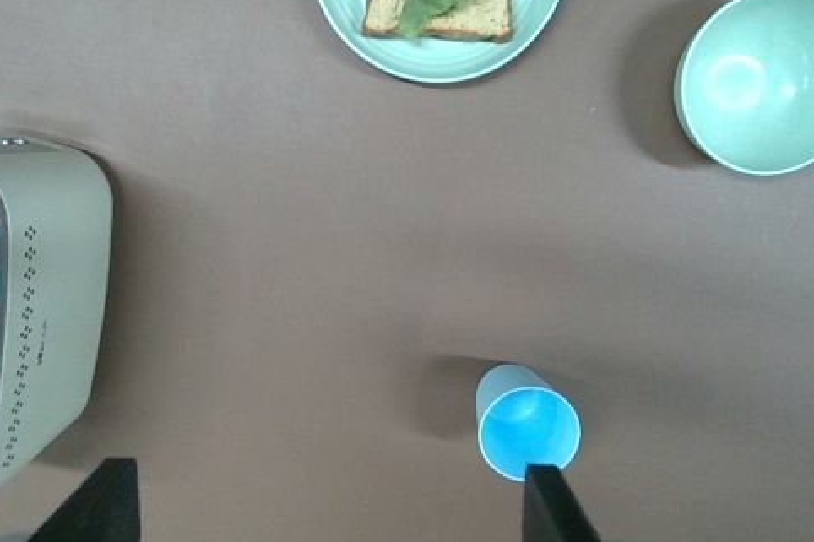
Could you estimate how far the cup at <527, 422> is from the fingertips of the gripper?
A) 23.2 centimetres
B) 78.3 centimetres
C) 12.7 centimetres
D) 42.7 centimetres
Answer: D)
